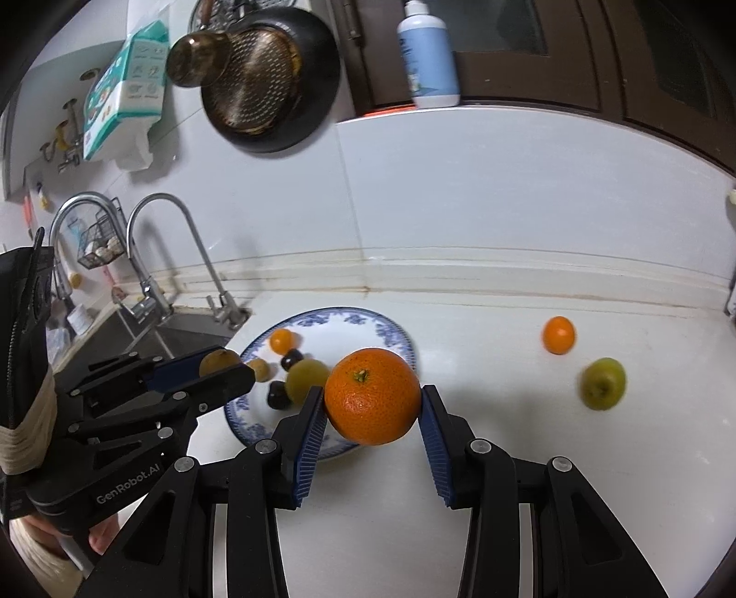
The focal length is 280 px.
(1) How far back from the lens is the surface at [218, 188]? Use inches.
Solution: approx. 15.7 inches
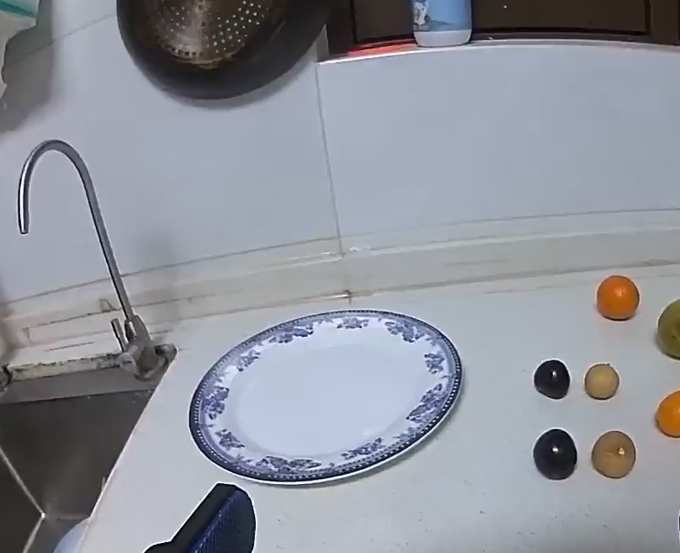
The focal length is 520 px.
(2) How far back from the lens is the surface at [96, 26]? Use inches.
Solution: approx. 18.8 inches
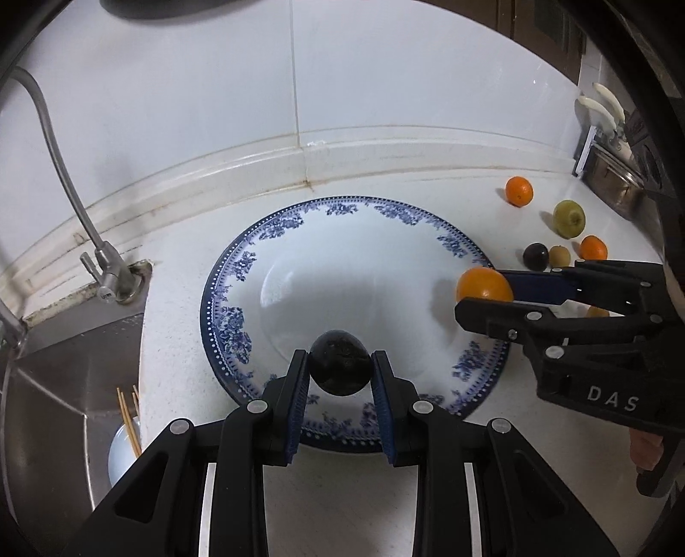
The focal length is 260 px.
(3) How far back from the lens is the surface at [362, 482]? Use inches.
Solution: approx. 4.2 inches
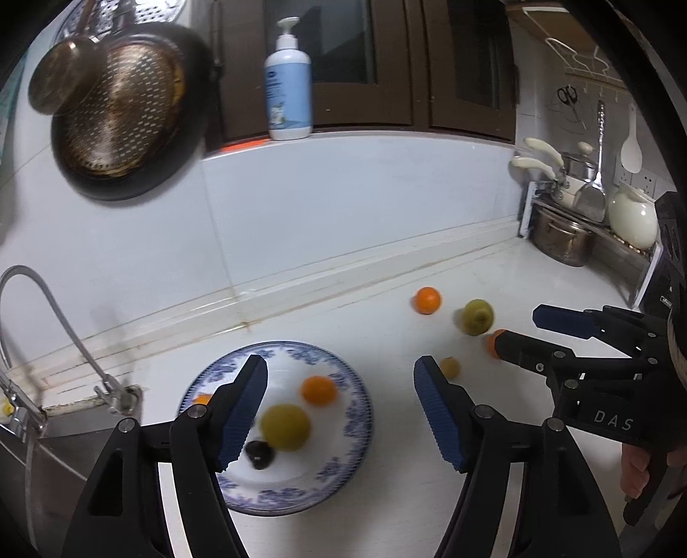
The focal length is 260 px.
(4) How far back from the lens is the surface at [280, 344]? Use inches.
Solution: approx. 13.1 inches
